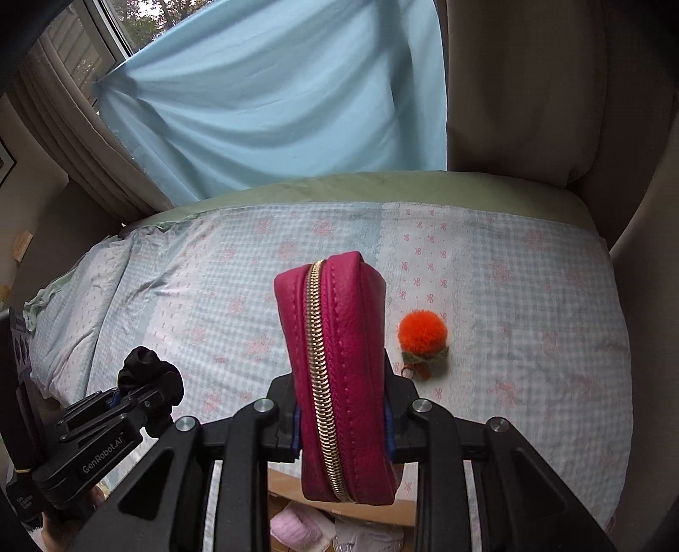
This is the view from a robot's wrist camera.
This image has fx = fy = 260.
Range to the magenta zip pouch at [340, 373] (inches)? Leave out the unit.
3
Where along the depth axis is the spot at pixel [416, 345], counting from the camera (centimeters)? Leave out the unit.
34
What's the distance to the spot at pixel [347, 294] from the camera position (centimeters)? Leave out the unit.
9
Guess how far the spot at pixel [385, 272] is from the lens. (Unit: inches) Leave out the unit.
18
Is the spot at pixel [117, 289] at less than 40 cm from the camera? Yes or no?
No
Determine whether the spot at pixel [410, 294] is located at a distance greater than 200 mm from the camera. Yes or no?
Yes
